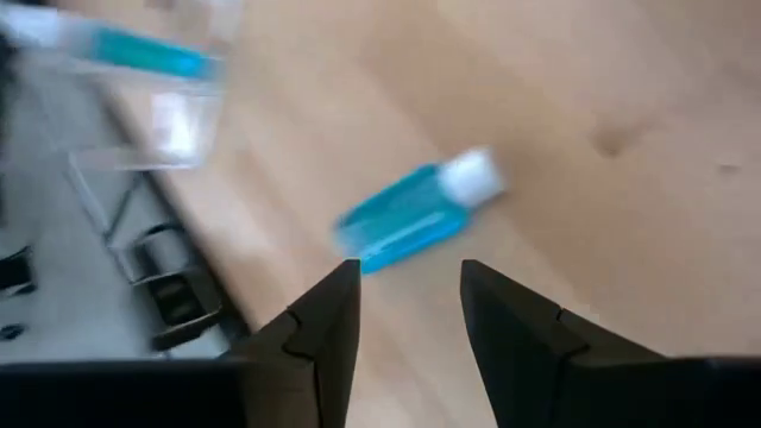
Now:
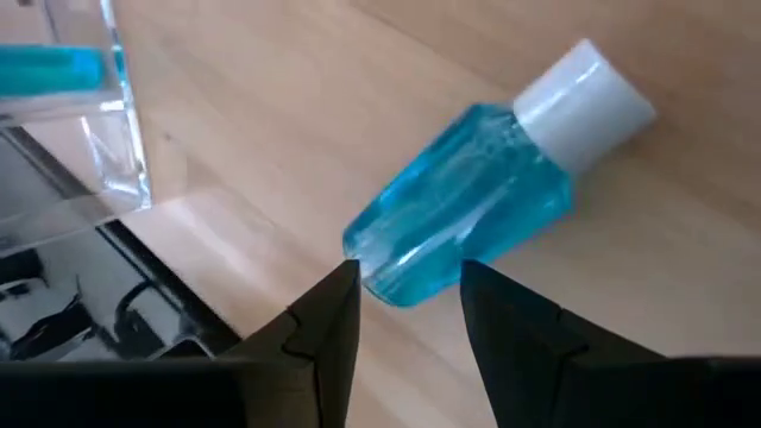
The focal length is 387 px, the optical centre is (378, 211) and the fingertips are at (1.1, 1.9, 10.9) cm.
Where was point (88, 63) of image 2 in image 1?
[187, 59]
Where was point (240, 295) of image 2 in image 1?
[245, 252]
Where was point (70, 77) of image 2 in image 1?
[166, 64]
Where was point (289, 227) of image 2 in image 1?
[297, 210]
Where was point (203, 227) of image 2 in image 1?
[233, 198]
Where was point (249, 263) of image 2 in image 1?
[259, 230]
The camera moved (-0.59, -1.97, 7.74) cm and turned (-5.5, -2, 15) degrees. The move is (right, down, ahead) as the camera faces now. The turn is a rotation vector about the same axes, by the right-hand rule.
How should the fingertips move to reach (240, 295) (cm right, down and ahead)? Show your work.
Same point in image 1: (245, 252)
Lens distortion: small
With the camera's turn undone = (245, 252) rotated by (5.5, 2, -15) degrees = (271, 245)
Parallax in y = 245 - 295 = -50 px
Pixels from centre = 245 - 211 = 34 px
Depth = (focal length * move down - pixels from centre * move ahead) / parallax = (387 * (-1.97) - 34 * 7.74) / (-50) = (-762.39 - 263.16) / (-50) = -1025.55 / (-50) = 20.5 cm
Right of the camera = (x - centre x) * depth / focal length = (240 - 378) * 20.5 / 387 = -7.3 cm
Down from the camera = (y - centre y) * depth / focal length = (295 - 211) * 20.5 / 387 = 4.4 cm
From the fingertips = (right, down, depth) - fingertips = (-7.3, 4.4, 20.5) - (1.1, 1.9, 10.9) = (-8.4, 2.5, 9.6) cm
Between the fingers? no
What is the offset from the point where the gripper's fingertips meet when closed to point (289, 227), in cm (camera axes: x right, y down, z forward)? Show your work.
Same point in image 1: (297, 210)
Lens distortion: small
With the camera's turn undone = (297, 210) rotated by (5.5, 2, -15) degrees = (308, 192)
Parallax in y = 192 - 227 = -35 px
Pixels from centre = 192 - 211 = -19 px
Depth = (focal length * move down - pixels from centre * move ahead) / parallax = (387 * (-1.97) - (-19) * 7.74) / (-35) = (-762.39 - (-147.06)) / (-35) = -615.33 / (-35) = 17.6 cm
Right of the camera = (x - centre x) * depth / focal length = (289 - 378) * 17.6 / 387 = -4.0 cm
Down from the camera = (y - centre y) * depth / focal length = (227 - 211) * 17.6 / 387 = 0.7 cm
From the fingertips = (right, down, depth) - fingertips = (-4.0, 0.7, 17.6) - (1.1, 1.9, 10.9) = (-5.1, -1.2, 6.7) cm
Between the fingers? no
